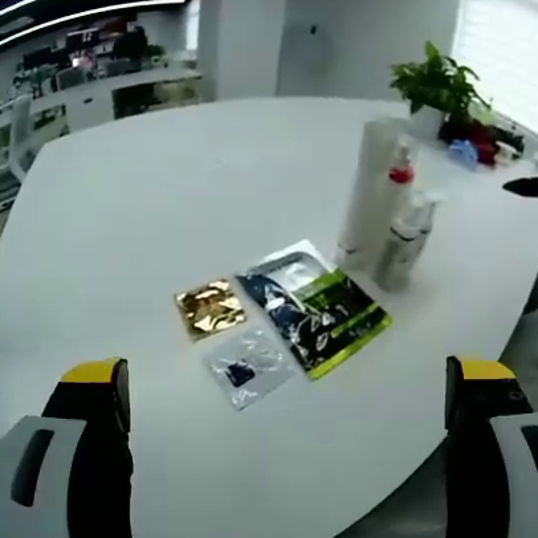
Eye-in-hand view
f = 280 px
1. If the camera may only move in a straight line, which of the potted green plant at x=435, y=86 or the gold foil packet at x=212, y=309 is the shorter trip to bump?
the gold foil packet
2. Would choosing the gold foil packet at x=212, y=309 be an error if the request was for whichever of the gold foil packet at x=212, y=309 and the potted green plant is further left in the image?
no
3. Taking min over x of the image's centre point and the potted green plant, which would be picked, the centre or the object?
the centre
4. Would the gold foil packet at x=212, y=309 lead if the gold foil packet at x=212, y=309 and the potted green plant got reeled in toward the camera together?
yes
